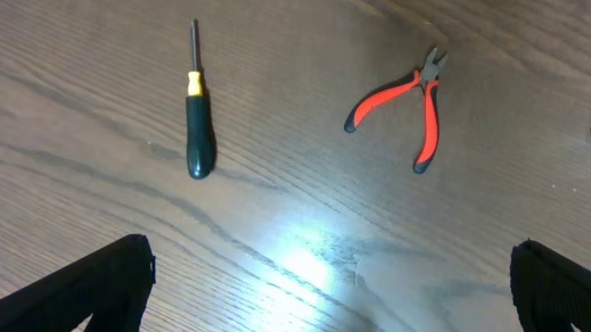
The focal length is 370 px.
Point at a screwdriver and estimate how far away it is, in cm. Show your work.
Pixel: (199, 144)
Edge pixels: (197, 20), (200, 177)
Size in pixels = √((200 - 197)² + (177 - 20)²) = 157 px
Real size ≈ 15.2 cm
Distance = focal length · real size / size in pixels = 370 · 15.2 / 157 = 35.8 cm
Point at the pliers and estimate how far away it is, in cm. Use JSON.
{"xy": [423, 77], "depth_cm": 32.7}
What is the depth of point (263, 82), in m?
0.349
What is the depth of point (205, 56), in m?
0.356
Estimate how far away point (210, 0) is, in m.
0.357
